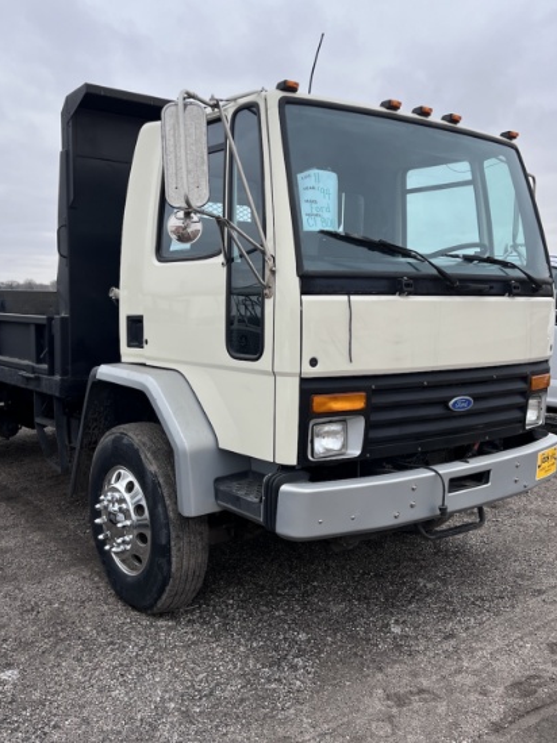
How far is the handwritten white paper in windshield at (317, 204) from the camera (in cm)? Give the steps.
Edge pixels: (313, 168), (317, 231)
Physical span ≈ 26.9 cm
Span in pixels = √((317 − 313)² + (231 − 168)²) = 63 px
Focal length ≈ 730 px
Distance = focal length × physical span ÷ span in pixels = 730 × 26.9 ÷ 63 = 311.7 cm
